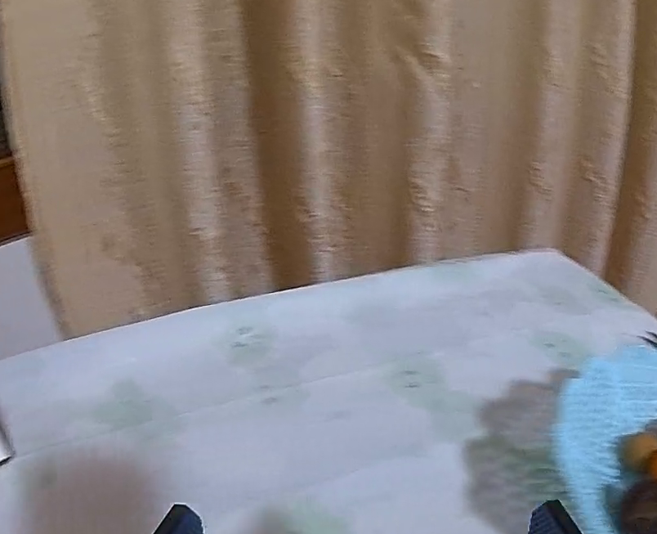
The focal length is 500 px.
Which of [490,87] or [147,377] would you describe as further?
[490,87]

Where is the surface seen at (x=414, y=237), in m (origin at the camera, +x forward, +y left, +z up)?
(0.702, -0.120, 0.043)

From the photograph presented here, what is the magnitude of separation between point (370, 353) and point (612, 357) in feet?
0.63

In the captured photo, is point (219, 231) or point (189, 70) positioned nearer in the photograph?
point (189, 70)

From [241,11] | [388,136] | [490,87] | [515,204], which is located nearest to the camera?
[241,11]

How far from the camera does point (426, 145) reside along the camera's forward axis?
2.113 feet

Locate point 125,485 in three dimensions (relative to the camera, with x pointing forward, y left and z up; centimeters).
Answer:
(29.2, 13.8, -13.7)

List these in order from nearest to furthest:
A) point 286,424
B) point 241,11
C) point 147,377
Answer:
point 286,424 < point 147,377 < point 241,11

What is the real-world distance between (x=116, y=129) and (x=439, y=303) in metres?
0.44

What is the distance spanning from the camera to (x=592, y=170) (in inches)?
30.87

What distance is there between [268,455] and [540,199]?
2.138 ft

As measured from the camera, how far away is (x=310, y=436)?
32.6 cm

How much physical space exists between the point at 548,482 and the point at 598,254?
2.270 feet

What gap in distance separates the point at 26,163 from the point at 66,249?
5.23 inches

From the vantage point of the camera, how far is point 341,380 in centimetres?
37.7

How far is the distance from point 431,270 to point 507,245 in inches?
15.56

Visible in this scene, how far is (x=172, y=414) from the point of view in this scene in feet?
1.15

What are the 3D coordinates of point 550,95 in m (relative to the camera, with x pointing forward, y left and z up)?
(0.693, -0.328, 0.279)

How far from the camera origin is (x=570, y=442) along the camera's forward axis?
0.819ft

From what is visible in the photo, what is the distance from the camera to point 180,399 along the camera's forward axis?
36.7cm

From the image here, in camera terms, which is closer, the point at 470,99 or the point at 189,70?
the point at 189,70

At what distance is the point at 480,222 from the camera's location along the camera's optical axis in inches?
33.33

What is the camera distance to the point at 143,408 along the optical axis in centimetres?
35.9
